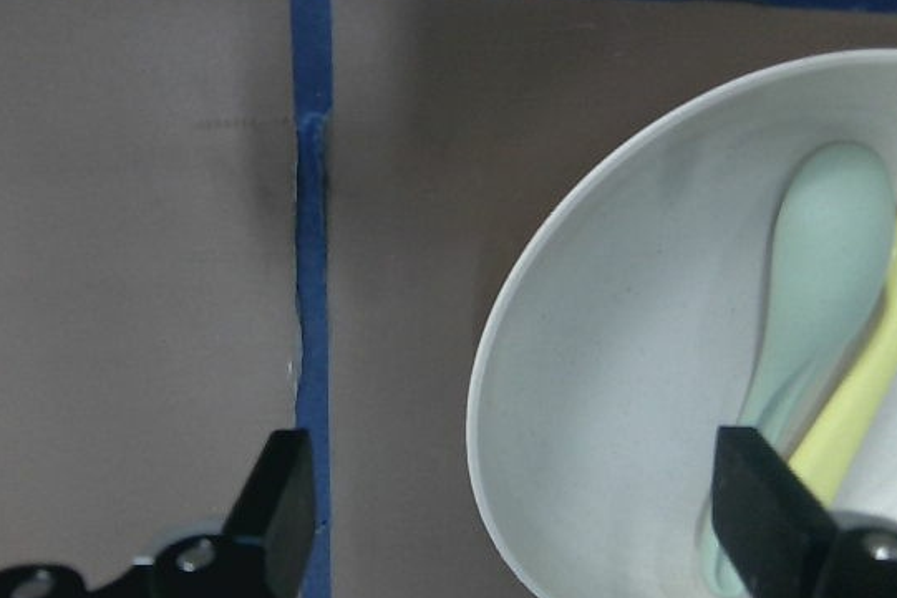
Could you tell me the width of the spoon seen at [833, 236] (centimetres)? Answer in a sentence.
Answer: The real-world width of the spoon seen at [833, 236] is close to 3.2 cm.
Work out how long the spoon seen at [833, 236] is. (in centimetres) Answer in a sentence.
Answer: The longest side of the spoon seen at [833, 236] is approximately 9.6 cm.
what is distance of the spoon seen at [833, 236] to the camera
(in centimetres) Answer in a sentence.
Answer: The camera is separated from the spoon seen at [833, 236] by 21.5 cm.
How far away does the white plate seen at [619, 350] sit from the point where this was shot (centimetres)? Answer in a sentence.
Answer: Measured from the camera, the white plate seen at [619, 350] is 24.1 cm away.
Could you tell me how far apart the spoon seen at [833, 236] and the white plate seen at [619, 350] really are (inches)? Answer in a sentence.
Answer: As the crow flies, the spoon seen at [833, 236] to the white plate seen at [619, 350] is 2.7 in.
